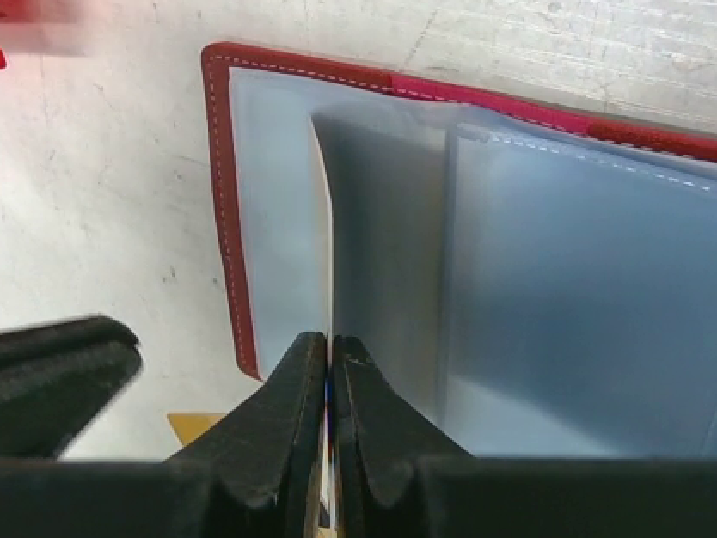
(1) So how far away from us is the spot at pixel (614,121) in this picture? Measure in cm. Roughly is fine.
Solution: 11
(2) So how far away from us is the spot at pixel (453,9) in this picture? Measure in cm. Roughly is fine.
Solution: 12
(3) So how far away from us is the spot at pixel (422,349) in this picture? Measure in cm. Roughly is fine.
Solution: 17
